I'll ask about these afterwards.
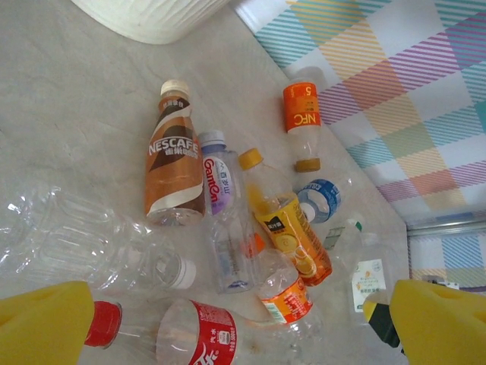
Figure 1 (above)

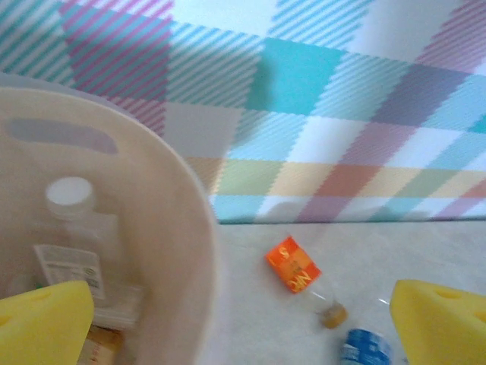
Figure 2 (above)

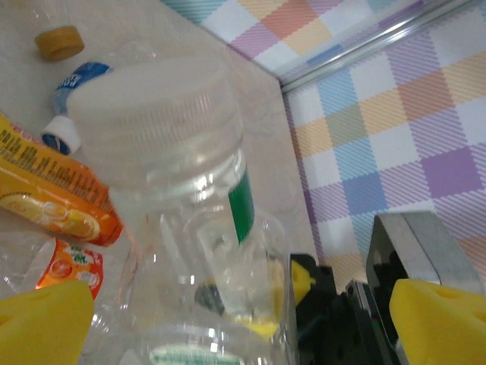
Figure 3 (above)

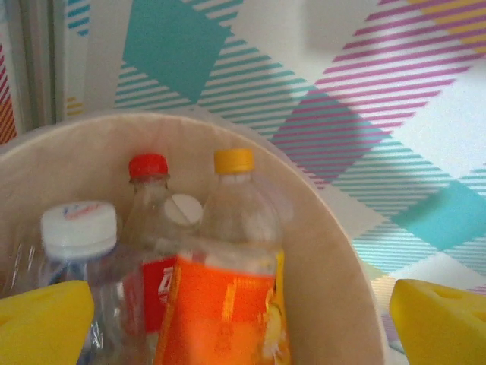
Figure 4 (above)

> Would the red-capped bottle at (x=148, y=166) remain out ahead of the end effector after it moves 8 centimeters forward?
yes
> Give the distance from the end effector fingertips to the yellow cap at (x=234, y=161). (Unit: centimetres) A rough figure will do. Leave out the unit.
14
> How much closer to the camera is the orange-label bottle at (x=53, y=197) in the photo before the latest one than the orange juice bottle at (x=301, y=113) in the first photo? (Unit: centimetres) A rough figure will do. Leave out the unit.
28
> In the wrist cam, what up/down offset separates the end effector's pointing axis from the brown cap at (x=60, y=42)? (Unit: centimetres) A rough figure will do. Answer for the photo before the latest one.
up: 7
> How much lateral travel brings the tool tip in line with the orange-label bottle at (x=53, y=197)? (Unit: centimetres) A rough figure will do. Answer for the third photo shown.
left: 14
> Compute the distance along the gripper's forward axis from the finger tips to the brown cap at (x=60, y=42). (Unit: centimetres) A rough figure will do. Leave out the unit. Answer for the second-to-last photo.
24
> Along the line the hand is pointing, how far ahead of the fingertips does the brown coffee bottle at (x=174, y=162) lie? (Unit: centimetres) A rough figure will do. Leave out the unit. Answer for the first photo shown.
19
